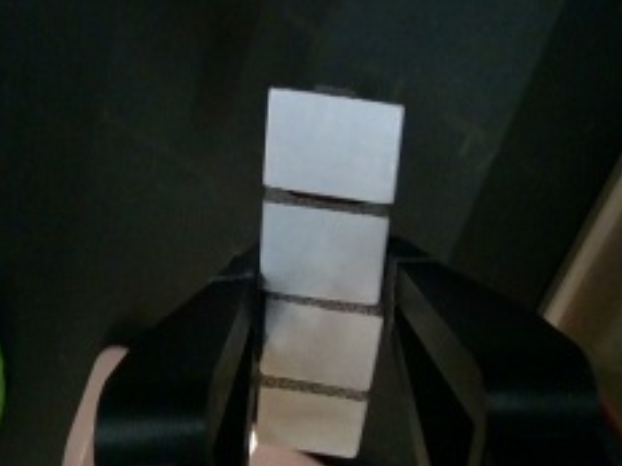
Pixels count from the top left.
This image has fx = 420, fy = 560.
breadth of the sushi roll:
3 cm
